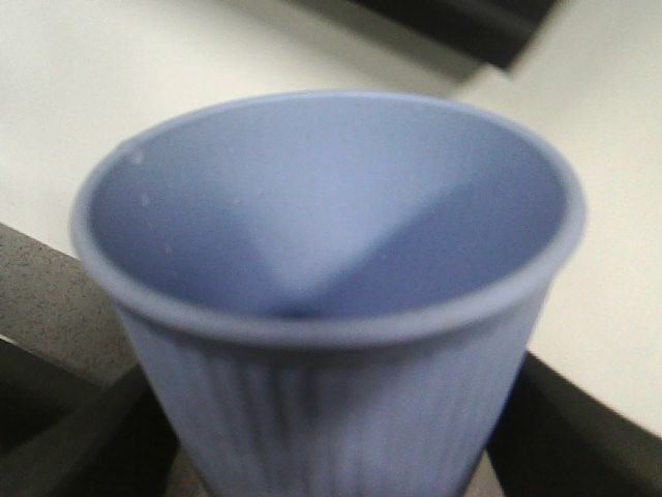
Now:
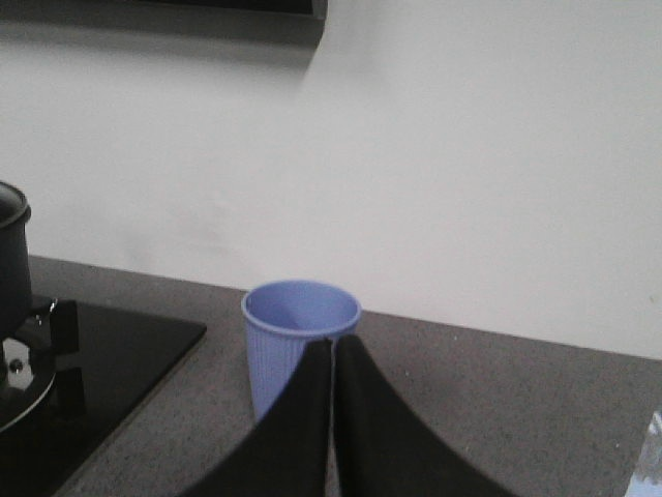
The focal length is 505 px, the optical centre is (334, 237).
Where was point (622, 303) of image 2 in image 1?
out of view
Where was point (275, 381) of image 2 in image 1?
out of view
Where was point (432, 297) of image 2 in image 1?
hidden
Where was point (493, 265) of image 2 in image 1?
hidden
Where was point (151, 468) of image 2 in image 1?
out of view
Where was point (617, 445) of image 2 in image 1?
out of view
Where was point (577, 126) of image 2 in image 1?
out of view
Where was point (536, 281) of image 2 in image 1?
hidden
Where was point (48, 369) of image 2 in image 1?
out of view
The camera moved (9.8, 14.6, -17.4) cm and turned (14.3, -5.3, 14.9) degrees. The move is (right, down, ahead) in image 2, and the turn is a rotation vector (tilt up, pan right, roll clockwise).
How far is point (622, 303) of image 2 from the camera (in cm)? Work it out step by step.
Same point in image 1: out of view, so can't triangulate
Depth by eye ~ 52.2 cm
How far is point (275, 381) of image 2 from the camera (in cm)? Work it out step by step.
Same point in image 1: out of view, so can't triangulate
Depth by eye ~ 32.9 cm
